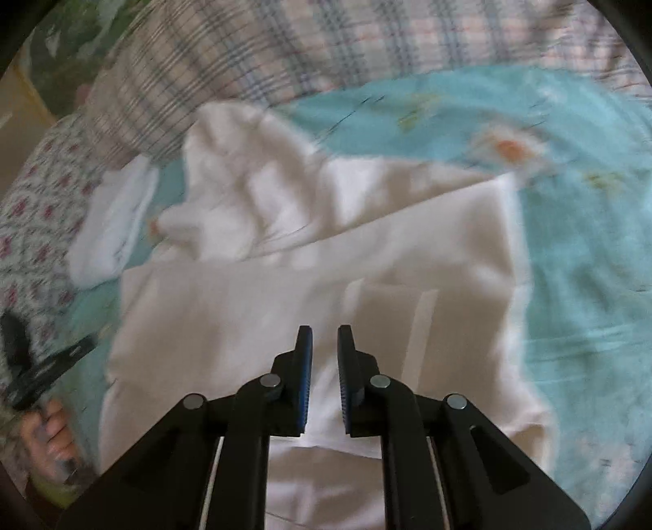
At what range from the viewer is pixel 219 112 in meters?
0.336

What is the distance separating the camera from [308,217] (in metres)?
0.248

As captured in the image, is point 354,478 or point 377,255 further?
point 377,255

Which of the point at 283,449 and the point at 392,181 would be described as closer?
the point at 283,449

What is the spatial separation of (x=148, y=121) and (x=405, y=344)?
610mm

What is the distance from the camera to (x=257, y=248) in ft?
0.833

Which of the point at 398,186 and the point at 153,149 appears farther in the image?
the point at 153,149

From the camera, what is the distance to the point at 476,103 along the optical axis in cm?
20.7

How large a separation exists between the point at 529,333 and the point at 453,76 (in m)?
0.319

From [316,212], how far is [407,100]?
0.631ft

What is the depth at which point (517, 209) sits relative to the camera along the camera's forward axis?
0.157m

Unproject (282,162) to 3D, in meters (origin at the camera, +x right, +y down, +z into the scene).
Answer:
(-0.050, -0.128, 0.280)

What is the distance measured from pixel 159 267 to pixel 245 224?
15.6 centimetres

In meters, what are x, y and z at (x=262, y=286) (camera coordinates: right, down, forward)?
(-0.055, 0.016, 0.223)

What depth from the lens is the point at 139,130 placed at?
391mm

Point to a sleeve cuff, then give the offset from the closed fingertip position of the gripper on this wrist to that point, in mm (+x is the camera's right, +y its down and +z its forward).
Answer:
(178, 224), offset (-191, -95, 156)

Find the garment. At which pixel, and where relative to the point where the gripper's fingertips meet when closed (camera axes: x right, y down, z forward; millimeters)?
[285, 293], offset (-33, -16, 81)

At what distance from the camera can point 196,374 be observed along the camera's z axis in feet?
0.654

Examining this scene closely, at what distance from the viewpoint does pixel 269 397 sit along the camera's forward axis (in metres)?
0.072
